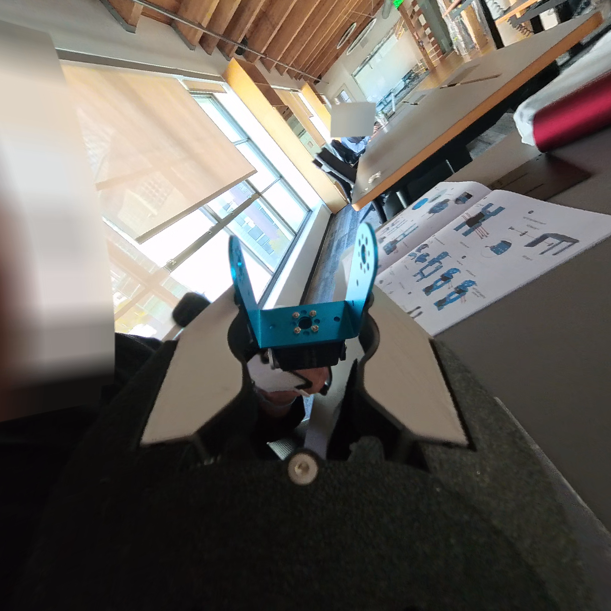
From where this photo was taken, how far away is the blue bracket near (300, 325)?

0.137 m

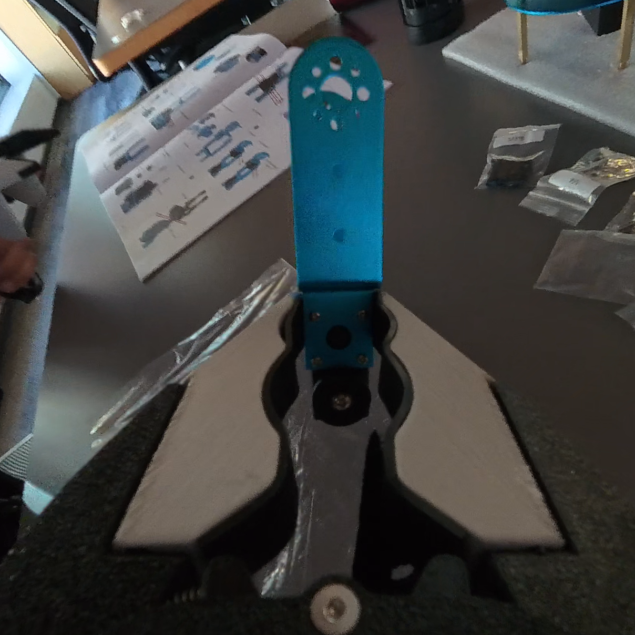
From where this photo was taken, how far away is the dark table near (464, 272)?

0.237 m

